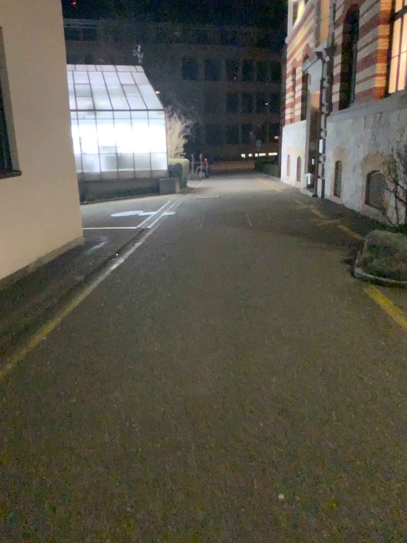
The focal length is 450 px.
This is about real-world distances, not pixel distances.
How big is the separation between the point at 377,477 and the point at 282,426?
0.57 meters

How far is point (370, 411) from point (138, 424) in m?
1.37

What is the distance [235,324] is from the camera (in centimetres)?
409

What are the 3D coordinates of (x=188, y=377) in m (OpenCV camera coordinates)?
(-0.10, 0.79, 3.15)

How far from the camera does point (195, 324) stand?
4141 millimetres

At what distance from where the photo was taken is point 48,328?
13.8ft

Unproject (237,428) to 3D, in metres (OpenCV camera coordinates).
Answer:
(0.20, 0.92, 2.53)

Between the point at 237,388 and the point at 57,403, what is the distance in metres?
1.17

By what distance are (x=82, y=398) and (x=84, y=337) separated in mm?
1091

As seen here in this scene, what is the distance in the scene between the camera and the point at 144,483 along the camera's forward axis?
214 centimetres

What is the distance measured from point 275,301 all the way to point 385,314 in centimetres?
107

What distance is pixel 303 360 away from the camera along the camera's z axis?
332 cm

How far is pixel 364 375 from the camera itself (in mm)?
3061

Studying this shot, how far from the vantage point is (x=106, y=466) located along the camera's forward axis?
2.26 meters

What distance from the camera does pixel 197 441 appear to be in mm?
2438

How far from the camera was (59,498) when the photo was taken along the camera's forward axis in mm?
2064

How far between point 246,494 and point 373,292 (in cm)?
318

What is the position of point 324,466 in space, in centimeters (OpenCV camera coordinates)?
(60, 99, 220)
